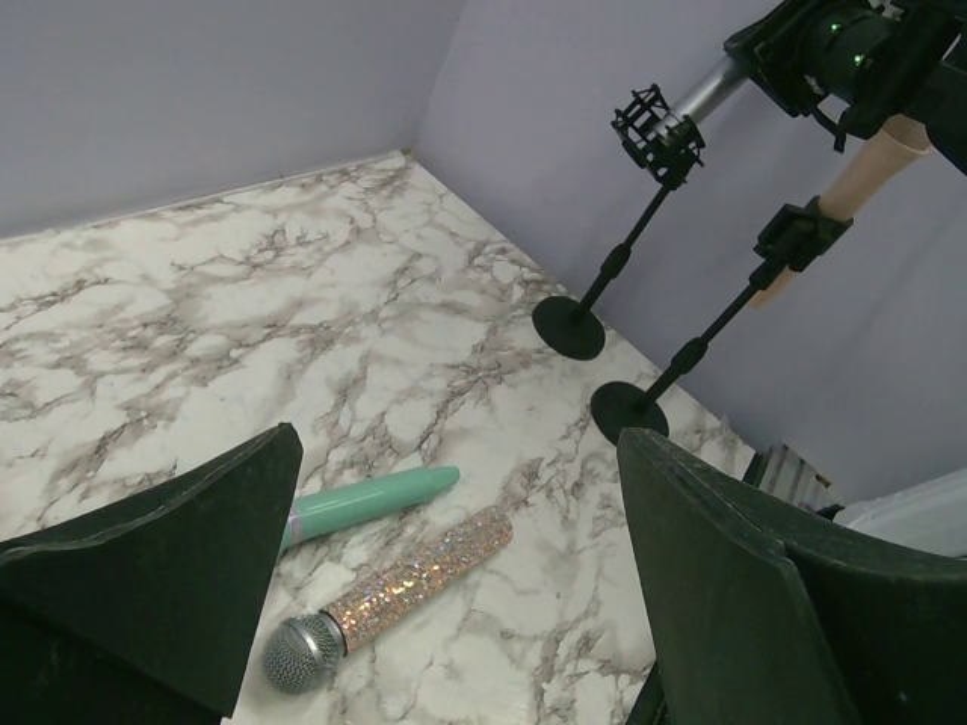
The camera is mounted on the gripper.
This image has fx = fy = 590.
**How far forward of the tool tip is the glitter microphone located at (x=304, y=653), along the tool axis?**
0.025 m

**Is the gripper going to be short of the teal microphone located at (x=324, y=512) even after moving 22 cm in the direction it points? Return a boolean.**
false

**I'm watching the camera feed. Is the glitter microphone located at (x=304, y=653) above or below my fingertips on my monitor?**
below

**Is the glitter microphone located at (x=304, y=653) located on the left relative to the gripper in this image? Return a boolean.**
true

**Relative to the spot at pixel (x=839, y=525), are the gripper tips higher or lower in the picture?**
higher

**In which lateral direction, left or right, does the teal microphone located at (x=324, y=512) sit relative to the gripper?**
left

